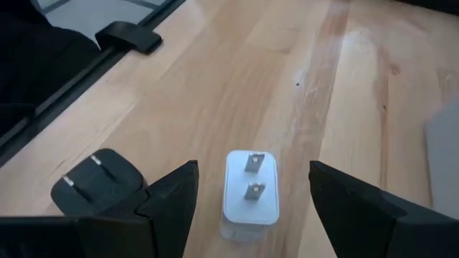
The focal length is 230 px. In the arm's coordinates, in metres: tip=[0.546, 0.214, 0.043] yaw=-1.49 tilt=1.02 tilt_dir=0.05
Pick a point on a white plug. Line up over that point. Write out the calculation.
White plug: at (250, 184)
Where the gripper would land: (252, 169)
Offset right in the image ≈ -0.003 m
Offset up in the image ≈ -0.012 m
Image right, in the arm's axes = (cos(yaw), sin(yaw)) = (cos(-1.49), sin(-1.49)) = (0.081, -0.997)
Image up, in the arm's axes = (-sin(yaw), cos(yaw)) = (0.997, 0.081)
Move = offset right × image right + offset up × image up = -0.003 × (0.081, -0.997) + (-0.012) × (0.997, 0.081) = (-0.012, 0.002) m
New position = tip + move = (0.546, 0.214) + (-0.012, 0.002) = (0.534, 0.216) m
Distance to move = √((-0.012)² + 0.002²) = 0.012 m
Already lined up (within 0.02 m)? 0.012 < 0.02, so yes
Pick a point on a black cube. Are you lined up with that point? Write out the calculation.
Black cube: at (97, 184)
Where the gripper would land: (252, 169)
Offset right in the image ≈ -0.068 m
Offset up in the image ≈ -0.011 m
Image right, in the arm's axes = (cos(yaw), sin(yaw)) = (cos(-1.49), sin(-1.49)) = (0.081, -0.997)
Image up, in the arm's axes = (-sin(yaw), cos(yaw)) = (0.997, 0.081)
Move = offset right × image right + offset up × image up = -0.068 × (0.081, -0.997) + (-0.011) × (0.997, 0.081) = (-0.016, 0.067) m
New position = tip + move = (0.546, 0.214) + (-0.016, 0.067) = (0.530, 0.281) m
Distance to move = √((-0.016)² + 0.067²) = 0.069 m
Lined up (within 0.02 m)? 0.069 ≥ 0.02, so no
